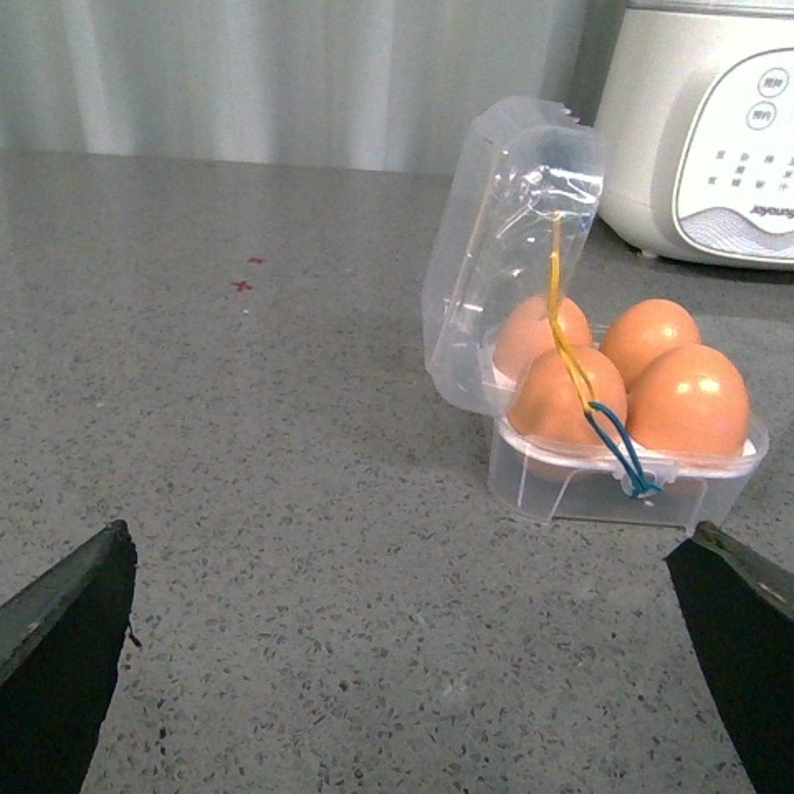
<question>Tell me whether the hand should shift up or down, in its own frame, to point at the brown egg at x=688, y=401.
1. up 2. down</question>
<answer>2.</answer>
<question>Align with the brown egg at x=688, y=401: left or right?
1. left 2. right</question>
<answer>2.</answer>
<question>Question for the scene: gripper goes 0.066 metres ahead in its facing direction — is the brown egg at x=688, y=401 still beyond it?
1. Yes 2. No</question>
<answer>1.</answer>
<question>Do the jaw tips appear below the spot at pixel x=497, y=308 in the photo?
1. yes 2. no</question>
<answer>1.</answer>
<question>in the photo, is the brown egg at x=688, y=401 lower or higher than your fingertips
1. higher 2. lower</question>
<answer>1.</answer>
